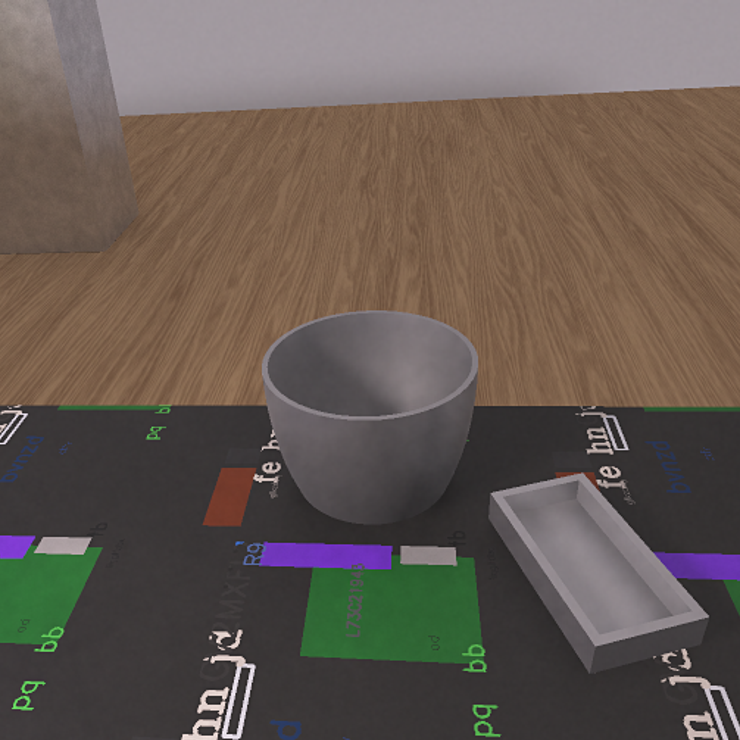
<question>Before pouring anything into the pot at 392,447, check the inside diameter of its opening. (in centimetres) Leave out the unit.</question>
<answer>11.1</answer>
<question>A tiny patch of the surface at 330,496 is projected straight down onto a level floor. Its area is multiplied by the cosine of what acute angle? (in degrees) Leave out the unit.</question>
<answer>75</answer>
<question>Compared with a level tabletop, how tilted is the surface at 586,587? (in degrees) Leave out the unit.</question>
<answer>0</answer>
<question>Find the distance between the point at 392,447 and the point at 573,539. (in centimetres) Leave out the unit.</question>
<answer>10.8</answer>
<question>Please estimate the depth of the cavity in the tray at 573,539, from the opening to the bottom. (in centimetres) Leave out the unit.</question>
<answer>1.3</answer>
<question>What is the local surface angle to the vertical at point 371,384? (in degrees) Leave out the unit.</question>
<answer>12</answer>
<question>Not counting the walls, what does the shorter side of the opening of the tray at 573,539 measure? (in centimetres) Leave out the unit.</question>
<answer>4.5</answer>
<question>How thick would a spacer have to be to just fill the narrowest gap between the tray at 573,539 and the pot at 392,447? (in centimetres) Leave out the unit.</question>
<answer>2.4</answer>
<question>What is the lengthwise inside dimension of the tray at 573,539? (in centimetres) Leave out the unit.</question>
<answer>9.4</answer>
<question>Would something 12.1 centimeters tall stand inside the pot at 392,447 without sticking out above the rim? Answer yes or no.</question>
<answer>no</answer>
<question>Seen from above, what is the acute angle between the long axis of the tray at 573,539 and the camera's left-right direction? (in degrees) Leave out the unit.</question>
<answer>73</answer>
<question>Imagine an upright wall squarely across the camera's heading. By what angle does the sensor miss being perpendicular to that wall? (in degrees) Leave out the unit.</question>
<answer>59</answer>
